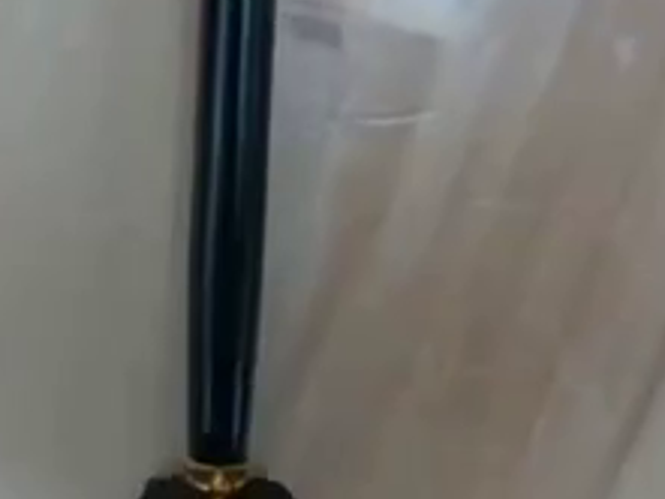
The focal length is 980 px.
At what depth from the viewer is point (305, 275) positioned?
95mm

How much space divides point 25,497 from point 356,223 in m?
0.043

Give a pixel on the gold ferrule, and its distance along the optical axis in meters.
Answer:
[218,491], 0.097 meters

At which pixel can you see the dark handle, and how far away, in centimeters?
(233,139), 8.8 centimeters

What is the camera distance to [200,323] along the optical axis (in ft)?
0.303

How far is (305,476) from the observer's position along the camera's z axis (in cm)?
10.1

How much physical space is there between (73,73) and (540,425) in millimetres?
58

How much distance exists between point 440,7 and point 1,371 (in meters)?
0.052

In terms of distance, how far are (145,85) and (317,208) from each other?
0.020 meters

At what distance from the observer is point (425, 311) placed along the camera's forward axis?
9.9cm

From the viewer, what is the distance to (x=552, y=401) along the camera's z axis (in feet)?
0.342

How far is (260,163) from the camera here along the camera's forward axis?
9.0 centimetres

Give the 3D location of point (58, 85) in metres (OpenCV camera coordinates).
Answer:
(-0.024, -0.015, 0.086)

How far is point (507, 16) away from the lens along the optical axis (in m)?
0.093

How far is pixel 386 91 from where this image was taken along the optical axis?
0.092 metres

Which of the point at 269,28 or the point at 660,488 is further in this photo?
the point at 660,488

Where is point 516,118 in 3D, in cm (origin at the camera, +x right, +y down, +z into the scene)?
(1.6, -1.2, 9.6)
